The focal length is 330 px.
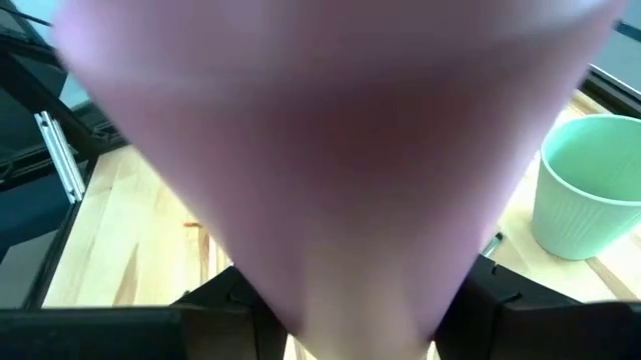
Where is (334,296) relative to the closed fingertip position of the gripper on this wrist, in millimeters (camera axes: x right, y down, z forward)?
(-9, 4, -48)

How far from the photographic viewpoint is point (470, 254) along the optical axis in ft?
0.200

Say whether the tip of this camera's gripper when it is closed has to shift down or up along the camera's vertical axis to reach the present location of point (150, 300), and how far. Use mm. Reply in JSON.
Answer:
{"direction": "down", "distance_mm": 120}

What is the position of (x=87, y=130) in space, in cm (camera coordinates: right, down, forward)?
(-42.3, -8.8, 56.9)

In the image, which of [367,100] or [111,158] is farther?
[111,158]

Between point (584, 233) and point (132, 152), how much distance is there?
0.645m

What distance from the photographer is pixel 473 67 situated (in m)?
0.036

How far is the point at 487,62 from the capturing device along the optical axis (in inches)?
1.43

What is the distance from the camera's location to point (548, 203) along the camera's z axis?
24.7 centimetres

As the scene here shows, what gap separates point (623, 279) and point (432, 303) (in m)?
0.300

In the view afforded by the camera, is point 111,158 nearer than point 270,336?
No

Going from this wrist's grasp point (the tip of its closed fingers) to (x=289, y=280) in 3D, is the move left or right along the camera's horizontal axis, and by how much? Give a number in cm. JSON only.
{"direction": "left", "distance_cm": 1.7}

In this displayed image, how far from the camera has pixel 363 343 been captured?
0.075 m

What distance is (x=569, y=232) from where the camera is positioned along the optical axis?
0.249 metres

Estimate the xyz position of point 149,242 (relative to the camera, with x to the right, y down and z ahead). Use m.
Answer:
(-0.233, 0.083, 0.426)

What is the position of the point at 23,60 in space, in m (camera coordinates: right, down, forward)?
(-0.443, -0.175, 0.470)

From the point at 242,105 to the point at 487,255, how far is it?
320 mm

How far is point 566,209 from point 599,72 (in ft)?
0.881

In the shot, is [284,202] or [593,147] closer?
[284,202]

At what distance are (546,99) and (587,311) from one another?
0.092ft

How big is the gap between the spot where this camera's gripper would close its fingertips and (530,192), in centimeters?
30.2

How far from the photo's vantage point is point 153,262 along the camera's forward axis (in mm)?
402

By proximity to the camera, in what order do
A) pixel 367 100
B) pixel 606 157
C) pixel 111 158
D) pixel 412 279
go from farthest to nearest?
pixel 111 158, pixel 606 157, pixel 412 279, pixel 367 100

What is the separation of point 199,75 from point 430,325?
0.239 ft

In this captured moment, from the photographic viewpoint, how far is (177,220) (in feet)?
1.437

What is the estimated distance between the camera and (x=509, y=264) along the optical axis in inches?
11.56

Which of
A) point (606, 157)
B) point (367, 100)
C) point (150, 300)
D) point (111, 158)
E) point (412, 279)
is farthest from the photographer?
point (111, 158)
